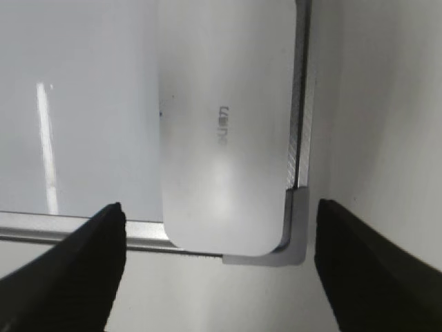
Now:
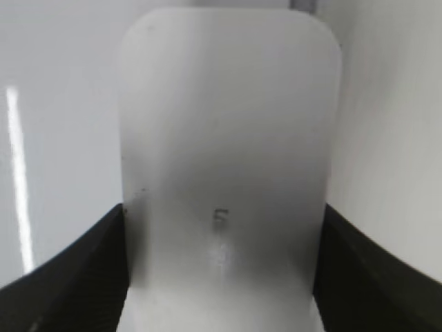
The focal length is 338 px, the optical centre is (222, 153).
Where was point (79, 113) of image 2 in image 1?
out of view
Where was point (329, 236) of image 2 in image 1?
on the gripper
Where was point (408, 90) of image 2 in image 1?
out of view
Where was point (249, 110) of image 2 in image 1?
out of view
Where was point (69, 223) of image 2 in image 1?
[34, 53]
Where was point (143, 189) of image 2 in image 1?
moved
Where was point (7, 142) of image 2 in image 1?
out of view
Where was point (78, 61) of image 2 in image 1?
out of view
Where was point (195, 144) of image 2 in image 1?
out of view
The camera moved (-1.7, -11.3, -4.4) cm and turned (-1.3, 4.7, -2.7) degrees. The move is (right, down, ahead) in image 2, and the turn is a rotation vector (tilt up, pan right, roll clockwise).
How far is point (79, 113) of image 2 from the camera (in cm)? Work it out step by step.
In image 1: out of view, so can't triangulate
Depth by eye ≈ 20.9 cm
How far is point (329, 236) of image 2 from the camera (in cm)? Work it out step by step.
In image 1: it moves with the camera, so can't triangulate
Depth by eye ≈ 9.4 cm
